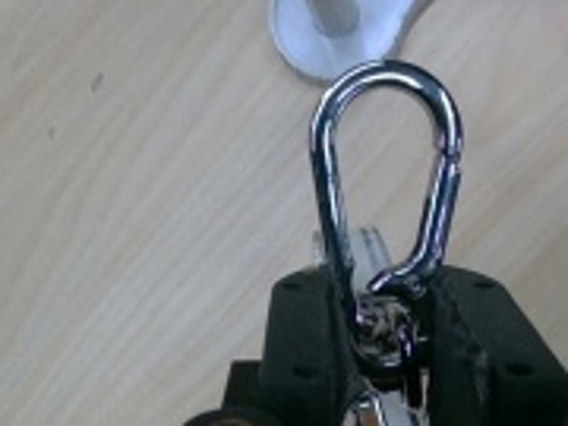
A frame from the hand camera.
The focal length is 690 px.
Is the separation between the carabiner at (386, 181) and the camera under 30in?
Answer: Yep.
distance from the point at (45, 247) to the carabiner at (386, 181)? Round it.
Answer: That's roughly 7in.
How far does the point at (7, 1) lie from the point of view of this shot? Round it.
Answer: Somewhere near 14in.
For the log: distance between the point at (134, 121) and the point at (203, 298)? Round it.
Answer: approx 4in
